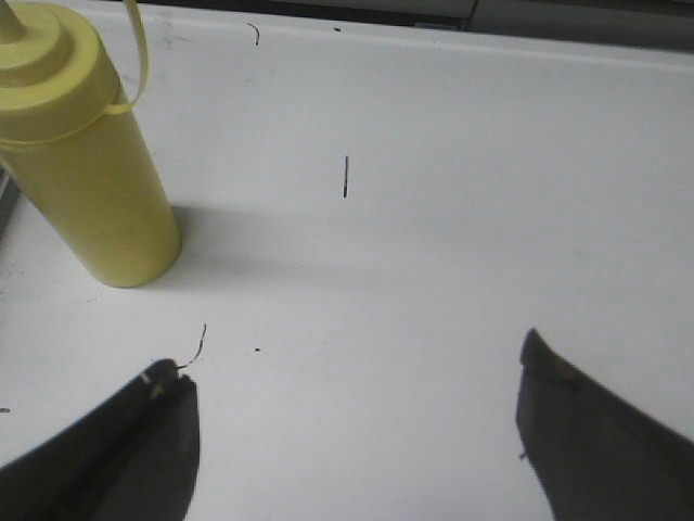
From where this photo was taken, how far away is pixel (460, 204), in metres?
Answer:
0.392
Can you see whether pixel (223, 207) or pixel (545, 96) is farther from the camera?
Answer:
pixel (545, 96)
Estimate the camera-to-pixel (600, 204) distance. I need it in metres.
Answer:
0.401
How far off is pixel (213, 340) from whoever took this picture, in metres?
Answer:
0.331
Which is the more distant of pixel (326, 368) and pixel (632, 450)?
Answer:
pixel (326, 368)
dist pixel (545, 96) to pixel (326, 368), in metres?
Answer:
0.296
